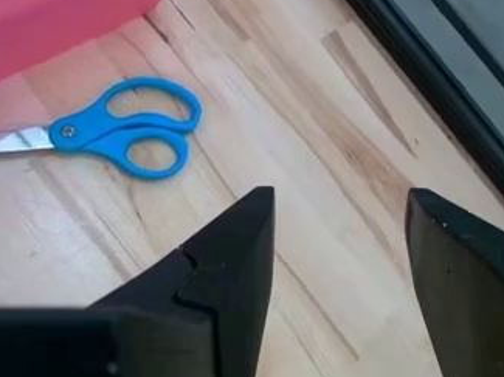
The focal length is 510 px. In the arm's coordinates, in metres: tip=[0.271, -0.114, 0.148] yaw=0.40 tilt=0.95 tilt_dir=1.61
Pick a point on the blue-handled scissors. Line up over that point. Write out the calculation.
Blue-handled scissors: pixel (93, 132)
Where the gripper would land: (165, 310)
Offset right in the image ≈ -0.050 m
Offset up in the image ≈ 0.081 m
Image right, in the arm's axes = (cos(yaw), sin(yaw)) = (cos(0.40), sin(0.40)) = (0.921, 0.389)
Image up, in the arm's axes = (-sin(yaw), cos(yaw)) = (-0.389, 0.921)
Move = offset right · image right + offset up · image up = -0.050 · (0.921, 0.389) + 0.081 · (-0.389, 0.921) = (-0.078, 0.055) m
Goal = tip + move = (0.271, -0.114) + (-0.078, 0.055) = (0.193, -0.059) m
Length of the move = √((-0.078)² + 0.055²) = 0.095 m
Lined up before moving (within 0.02 m)? 0.095 ≥ 0.02, so no
